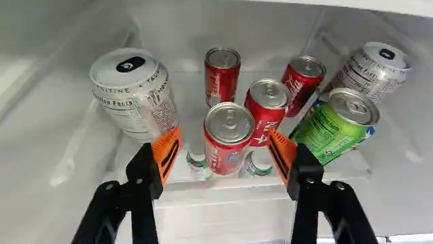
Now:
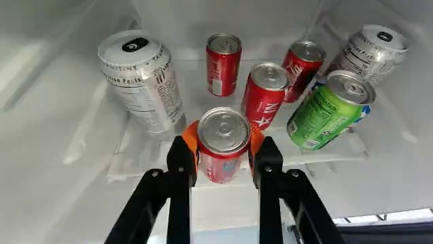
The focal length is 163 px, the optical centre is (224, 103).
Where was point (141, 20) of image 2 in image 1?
[139, 31]
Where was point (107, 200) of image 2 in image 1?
hidden
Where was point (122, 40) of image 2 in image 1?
[117, 59]
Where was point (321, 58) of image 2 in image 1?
[321, 74]
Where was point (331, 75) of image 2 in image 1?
[332, 93]
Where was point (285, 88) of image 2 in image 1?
[285, 107]
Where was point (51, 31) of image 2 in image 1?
[40, 49]
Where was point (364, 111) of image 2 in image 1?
[368, 132]
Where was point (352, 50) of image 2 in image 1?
[354, 68]
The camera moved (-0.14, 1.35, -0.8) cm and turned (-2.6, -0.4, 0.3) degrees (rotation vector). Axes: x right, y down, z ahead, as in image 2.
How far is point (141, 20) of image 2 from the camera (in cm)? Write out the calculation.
In image 1: (139, 31)
Lens distortion: small
Without the rotation = (139, 31) rotated by (2.6, 0.4, -0.3) degrees = (138, 23)
Disparity in x = 138 − 141 = -3 px, too small to triangulate
Depth by eye ≈ 32.6 cm
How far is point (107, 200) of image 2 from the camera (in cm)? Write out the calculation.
In image 1: hidden, so can't triangulate
Depth by eye ≈ 21.9 cm
